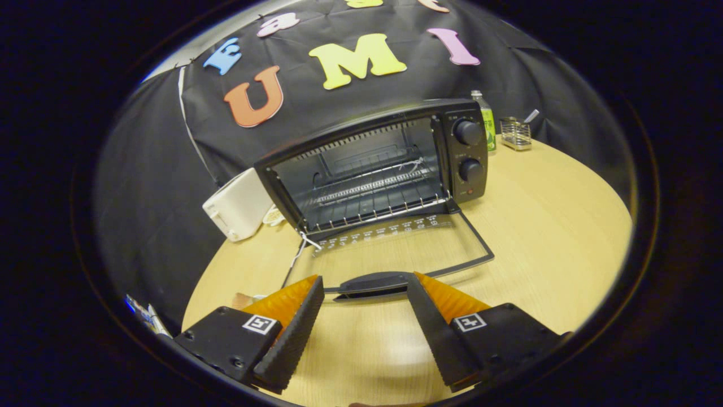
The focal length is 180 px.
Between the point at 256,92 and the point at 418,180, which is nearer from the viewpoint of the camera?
the point at 418,180

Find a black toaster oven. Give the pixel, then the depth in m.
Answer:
(469, 152), 0.213 m

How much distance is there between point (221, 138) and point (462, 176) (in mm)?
964

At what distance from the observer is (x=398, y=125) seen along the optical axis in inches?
7.88

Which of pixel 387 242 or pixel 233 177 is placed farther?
pixel 233 177

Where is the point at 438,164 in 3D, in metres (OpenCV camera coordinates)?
(0.100, -0.066, 0.234)

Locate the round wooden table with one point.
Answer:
[553, 226]

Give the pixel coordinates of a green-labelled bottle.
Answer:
(486,121)

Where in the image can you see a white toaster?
(237, 206)

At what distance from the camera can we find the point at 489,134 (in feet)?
1.21

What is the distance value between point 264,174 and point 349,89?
0.58 meters

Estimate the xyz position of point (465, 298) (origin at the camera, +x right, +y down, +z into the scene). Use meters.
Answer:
(0.062, 0.067, 0.088)

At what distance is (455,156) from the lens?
21.8 centimetres

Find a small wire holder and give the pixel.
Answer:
[516, 134]

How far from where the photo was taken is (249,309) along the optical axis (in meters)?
0.07

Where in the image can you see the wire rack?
(373,198)

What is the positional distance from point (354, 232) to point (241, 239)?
1.152 ft

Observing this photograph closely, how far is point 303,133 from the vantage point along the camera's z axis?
0.65 m

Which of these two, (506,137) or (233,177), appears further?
(233,177)

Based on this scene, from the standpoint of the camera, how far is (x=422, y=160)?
35.5cm

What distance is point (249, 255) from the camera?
0.35 m

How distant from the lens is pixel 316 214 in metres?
0.33

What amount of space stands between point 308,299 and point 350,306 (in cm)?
11.6
